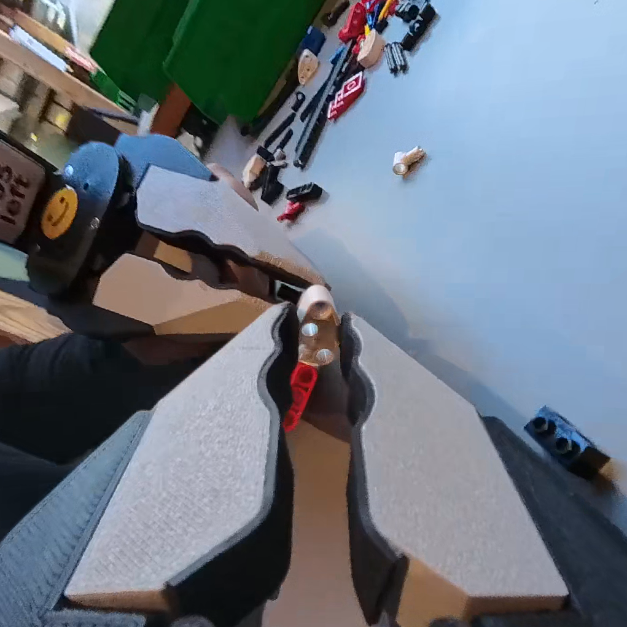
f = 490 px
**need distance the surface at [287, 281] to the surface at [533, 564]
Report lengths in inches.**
4.8 in

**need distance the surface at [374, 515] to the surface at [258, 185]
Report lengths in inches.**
16.1 in

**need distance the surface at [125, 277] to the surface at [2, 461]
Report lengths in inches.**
7.6 in

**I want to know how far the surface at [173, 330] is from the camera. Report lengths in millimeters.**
185 mm

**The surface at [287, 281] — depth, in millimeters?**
171 mm

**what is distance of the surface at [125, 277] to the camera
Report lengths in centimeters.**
20.6 cm

